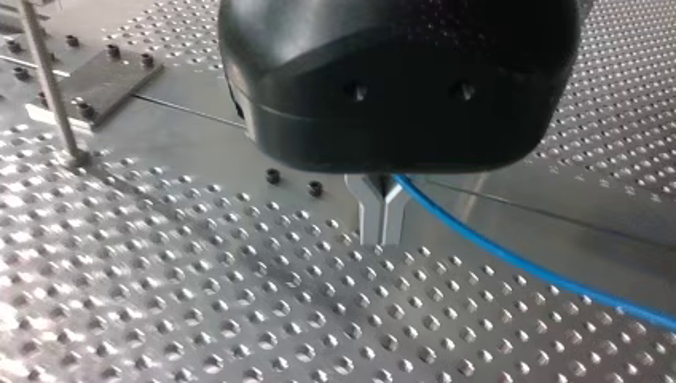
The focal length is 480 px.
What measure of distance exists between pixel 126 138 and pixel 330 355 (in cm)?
21.0

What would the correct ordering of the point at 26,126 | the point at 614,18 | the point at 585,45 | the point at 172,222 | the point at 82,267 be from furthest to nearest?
the point at 614,18, the point at 585,45, the point at 26,126, the point at 172,222, the point at 82,267

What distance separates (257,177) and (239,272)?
3.15 inches

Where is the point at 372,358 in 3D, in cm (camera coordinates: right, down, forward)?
(1.5, 7.9, 24.7)

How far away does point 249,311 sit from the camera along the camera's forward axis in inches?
10.02

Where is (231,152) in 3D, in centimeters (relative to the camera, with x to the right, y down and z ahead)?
(-7.8, -3.5, 34.4)

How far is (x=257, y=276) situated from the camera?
27.1cm

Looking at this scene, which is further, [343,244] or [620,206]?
[620,206]

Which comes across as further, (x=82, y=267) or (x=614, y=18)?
(x=614, y=18)

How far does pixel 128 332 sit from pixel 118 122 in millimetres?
174

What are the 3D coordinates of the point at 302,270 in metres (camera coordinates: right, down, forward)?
(-0.023, 0.039, 0.278)

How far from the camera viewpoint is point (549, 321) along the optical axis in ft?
0.915

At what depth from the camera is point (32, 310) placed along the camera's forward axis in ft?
0.779

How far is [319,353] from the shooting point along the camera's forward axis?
244mm

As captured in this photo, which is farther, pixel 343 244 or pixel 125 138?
pixel 125 138

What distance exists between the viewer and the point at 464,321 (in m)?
0.270

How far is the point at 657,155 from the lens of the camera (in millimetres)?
423

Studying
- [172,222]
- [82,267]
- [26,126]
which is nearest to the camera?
[82,267]

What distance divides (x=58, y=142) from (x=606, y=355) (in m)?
0.361

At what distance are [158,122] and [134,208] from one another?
8.8 centimetres

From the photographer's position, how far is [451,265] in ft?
0.979

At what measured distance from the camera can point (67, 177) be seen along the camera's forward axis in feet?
0.995

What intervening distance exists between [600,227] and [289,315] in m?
0.232
